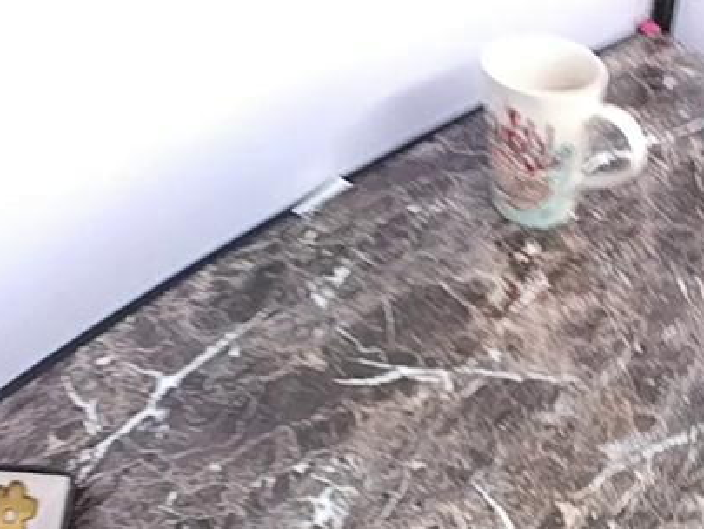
Which object, the surface at (539, 194) or the surface at (633, 355), has more distance to the camera? Answer: The surface at (539, 194).
From this vantage point, how far off is the surface at (47, 522)? (in centimetres) Round it. Answer: Approx. 35 centimetres.
Does the surface at (405, 150) sit beyond the 30 centimetres mark from the camera? Answer: Yes.
What distance separates the surface at (332, 402) from the camera? (in centimetres) Round it. Answer: Approx. 40 centimetres.
Tell me if the surface at (703, 133) is beyond 110 centimetres from the camera. Answer: No.
The surface at (539, 194) and the surface at (332, 402): distance? (in centimetres) Round it. Answer: Approx. 23 centimetres.
distance from the surface at (703, 133) to the surface at (47, 522)? (in centimetres) Round it. Answer: Approx. 70 centimetres.
